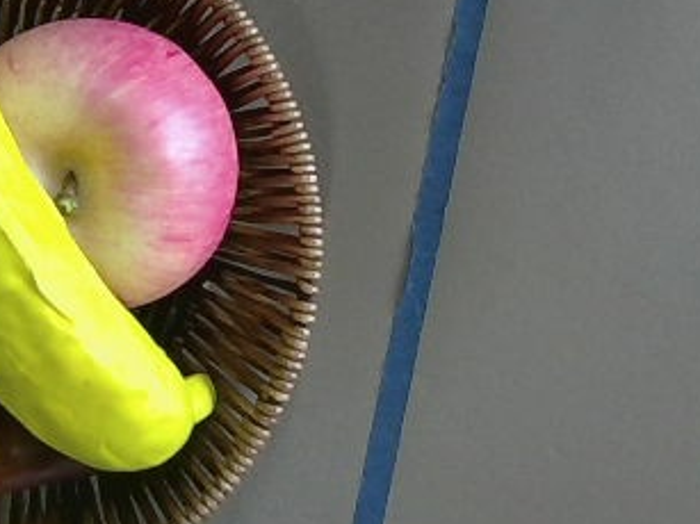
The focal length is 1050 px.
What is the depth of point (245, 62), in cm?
31.3
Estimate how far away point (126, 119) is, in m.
0.267
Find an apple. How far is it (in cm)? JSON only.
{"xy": [119, 121], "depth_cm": 26.6}
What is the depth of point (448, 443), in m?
0.355
